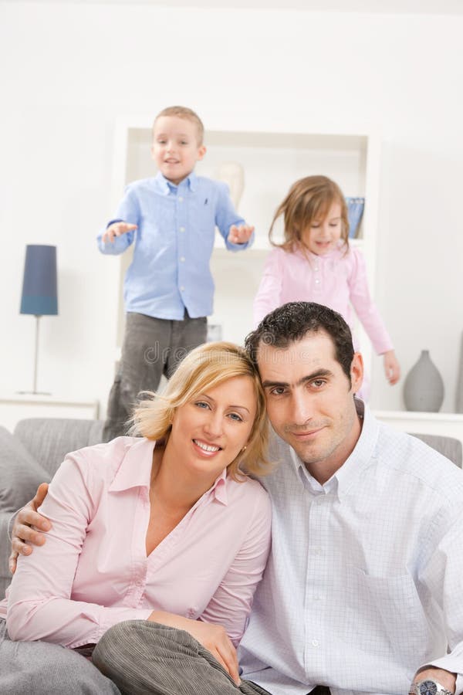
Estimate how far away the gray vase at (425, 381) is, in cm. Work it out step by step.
Opposite edges: (424, 350), (424, 412)
Physical size ≈ 30.5 cm
Size in pixels = 412 − 350 = 62 px
Focal length ≈ 860 px
Distance from the camera = focal length × physical size / size in pixels = 860 × 30.5 / 62 = 423.1 cm
